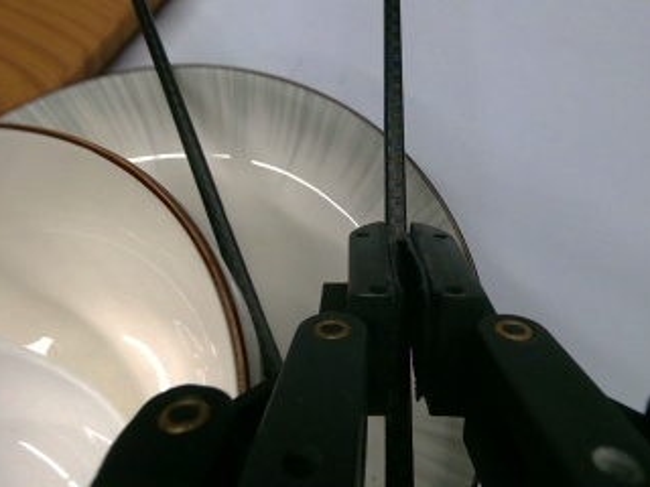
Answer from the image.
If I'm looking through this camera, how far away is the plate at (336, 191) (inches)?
5.8 in
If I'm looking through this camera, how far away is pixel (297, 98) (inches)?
5.6 in
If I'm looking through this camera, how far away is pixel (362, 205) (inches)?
5.7 in
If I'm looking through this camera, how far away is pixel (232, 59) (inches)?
7.2 in
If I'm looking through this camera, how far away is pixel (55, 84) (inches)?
7.1 in
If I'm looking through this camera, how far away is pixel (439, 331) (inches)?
3.0 in
